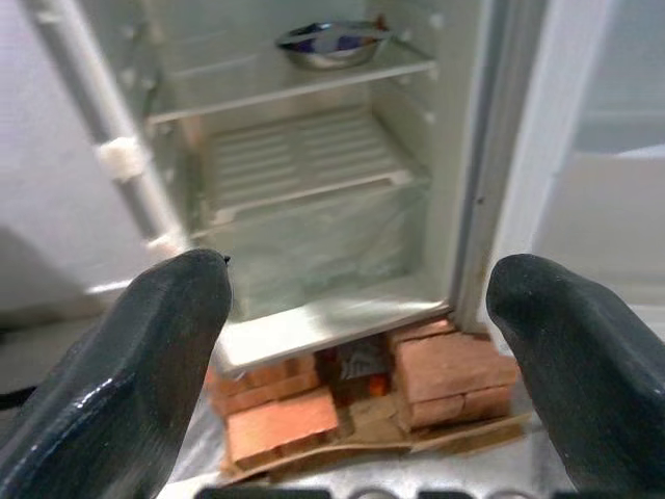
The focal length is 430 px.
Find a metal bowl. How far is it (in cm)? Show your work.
Location: (333, 44)
Edge pixels: (283, 50), (389, 39)
Size in pixels = sqrt((389 - 283)^2 + (50 - 39)^2) = 107 px
Actual size ≈ 13.8 cm
Distance from the camera = focal length * actual size / size in pixels = 430 * 13.8 / 107 = 55.5 cm
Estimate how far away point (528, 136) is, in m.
0.45
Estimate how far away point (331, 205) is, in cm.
64.3
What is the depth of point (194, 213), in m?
0.61
